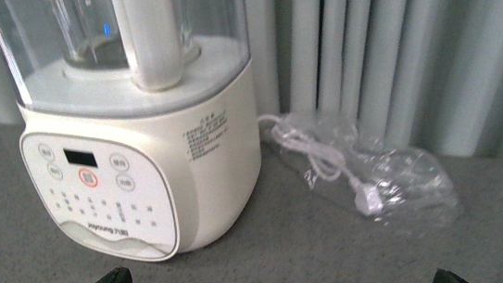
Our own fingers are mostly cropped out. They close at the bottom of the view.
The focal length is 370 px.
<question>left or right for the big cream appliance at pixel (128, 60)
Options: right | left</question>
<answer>left</answer>
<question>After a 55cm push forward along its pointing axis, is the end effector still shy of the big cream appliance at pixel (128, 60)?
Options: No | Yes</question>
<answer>No</answer>
